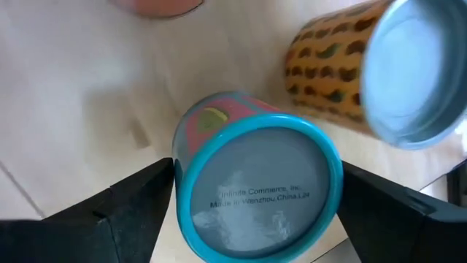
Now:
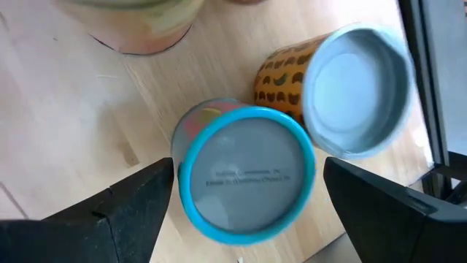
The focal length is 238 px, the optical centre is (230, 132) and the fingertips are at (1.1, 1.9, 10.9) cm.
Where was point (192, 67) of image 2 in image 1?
[216, 35]
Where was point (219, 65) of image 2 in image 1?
[247, 35]
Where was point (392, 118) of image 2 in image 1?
[458, 101]
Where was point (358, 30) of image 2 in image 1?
out of view
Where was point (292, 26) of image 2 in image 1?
out of view
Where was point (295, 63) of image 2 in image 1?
[351, 30]
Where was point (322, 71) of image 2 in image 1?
[383, 41]
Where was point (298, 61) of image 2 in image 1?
[355, 26]
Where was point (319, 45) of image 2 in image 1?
[389, 5]
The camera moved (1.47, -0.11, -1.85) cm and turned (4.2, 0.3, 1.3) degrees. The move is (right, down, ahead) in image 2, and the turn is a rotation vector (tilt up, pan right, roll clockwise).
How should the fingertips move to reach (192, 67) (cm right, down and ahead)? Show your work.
In image 1: (216, 35)
Lens distortion: small
Without the rotation = (216, 35) rotated by (-4.2, -0.3, -1.3) degrees = (213, 55)
Disparity in x = 213 - 192 = 21 px
Pixels from centre = 213 - 230 = -17 px
Depth = (focal length × move right - pixels from centre × move ahead) / disparity = (238 × 1.47 - (-17) × (-1.85)) / 21 = (349.86 - 31.45) / 21 = 318.41 / 21 = 15.2 cm
Right of the camera = (x - centre x) × depth / focal length = (192 - 230) × 15.2 / 238 = -2.4 cm
Down from the camera = (y - centre y) × depth / focal length = (67 - 132) × 15.2 / 238 = -4.2 cm
Offset = (right, down, depth) - fingertips = (-2.4, -4.2, 15.2) - (1.1, 1.9, 10.9) = (-3.5, -6.1, 4.3) cm
Between the fingers? no
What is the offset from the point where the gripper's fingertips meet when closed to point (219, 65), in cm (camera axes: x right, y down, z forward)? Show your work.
In image 1: (247, 35)
Lens distortion: small
Without the rotation = (247, 35) rotated by (-4.2, -0.3, -1.3) degrees = (243, 54)
Disparity in x = 243 - 219 = 24 px
Pixels from centre = 243 - 230 = 13 px
Depth = (focal length × move right - pixels from centre × move ahead) / disparity = (238 × 1.47 - 13 × (-1.85)) / 24 = (349.86 - (-24.05)) / 24 = 373.91 / 24 = 15.6 cm
Right of the camera = (x - centre x) × depth / focal length = (219 - 230) × 15.6 / 238 = -0.7 cm
Down from the camera = (y - centre y) × depth / focal length = (65 - 132) × 15.6 / 238 = -4.4 cm
Offset = (right, down, depth) - fingertips = (-0.7, -4.4, 15.6) - (1.1, 1.9, 10.9) = (-1.8, -6.3, 4.7) cm
Between the fingers? no
